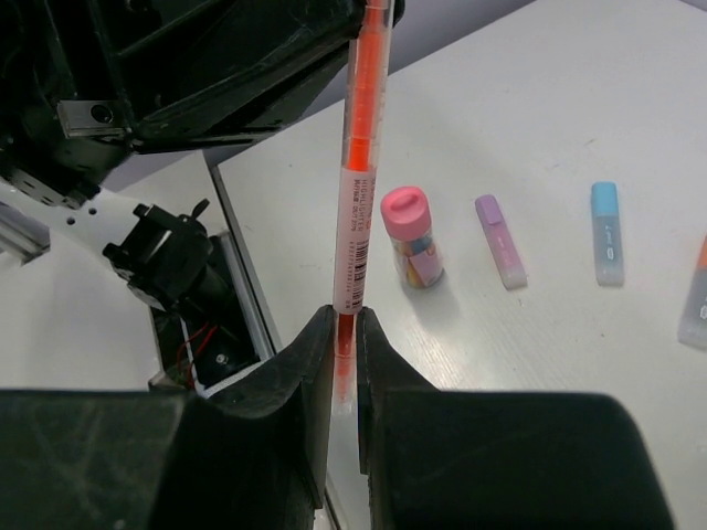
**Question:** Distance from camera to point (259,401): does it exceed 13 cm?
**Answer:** no

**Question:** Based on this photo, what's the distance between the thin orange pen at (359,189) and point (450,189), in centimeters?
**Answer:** 42.1

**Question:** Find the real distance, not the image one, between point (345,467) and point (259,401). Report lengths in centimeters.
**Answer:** 2.4

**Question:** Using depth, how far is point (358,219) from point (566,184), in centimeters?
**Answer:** 43.4

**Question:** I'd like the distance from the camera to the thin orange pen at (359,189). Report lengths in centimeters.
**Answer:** 12.7

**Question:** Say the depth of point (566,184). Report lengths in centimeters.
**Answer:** 49.0

